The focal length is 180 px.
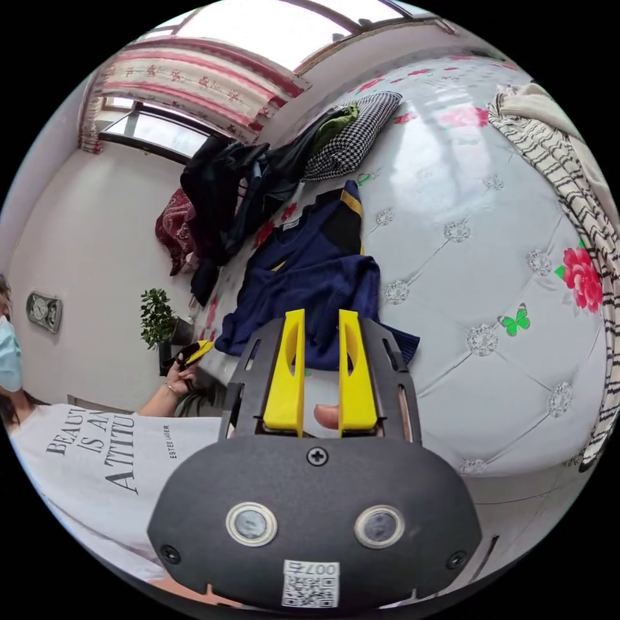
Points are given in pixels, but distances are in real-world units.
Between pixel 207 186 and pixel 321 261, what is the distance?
724 mm

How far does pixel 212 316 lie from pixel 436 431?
4.442 feet

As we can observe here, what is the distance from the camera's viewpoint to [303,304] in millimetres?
440

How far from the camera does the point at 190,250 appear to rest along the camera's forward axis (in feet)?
5.485

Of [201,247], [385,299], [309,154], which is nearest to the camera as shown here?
[385,299]

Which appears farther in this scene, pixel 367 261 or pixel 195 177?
pixel 195 177

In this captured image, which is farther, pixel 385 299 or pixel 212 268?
pixel 212 268

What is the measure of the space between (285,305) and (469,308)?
1.389 ft

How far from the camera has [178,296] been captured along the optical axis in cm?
187.8

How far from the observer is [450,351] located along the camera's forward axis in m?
0.213

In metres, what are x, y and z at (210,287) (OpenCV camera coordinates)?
(-0.878, -0.245, 1.454)

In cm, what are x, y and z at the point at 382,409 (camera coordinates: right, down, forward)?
(2.8, 3.6, 6.2)

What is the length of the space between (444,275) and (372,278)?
0.438ft

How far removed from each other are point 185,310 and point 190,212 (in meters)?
1.462

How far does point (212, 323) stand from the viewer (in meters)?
1.159

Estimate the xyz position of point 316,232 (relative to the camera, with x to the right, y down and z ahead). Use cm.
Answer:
(1.7, -25.0, 51.7)

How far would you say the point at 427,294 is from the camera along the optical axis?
260 millimetres

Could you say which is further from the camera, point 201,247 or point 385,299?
point 201,247

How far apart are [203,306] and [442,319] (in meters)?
1.743

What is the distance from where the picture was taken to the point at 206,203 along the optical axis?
74.8 centimetres

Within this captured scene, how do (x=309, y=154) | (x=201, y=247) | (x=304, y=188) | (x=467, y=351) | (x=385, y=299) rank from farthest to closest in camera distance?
(x=201, y=247), (x=304, y=188), (x=309, y=154), (x=385, y=299), (x=467, y=351)

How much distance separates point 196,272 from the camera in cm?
154.1

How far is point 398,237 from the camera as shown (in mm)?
321
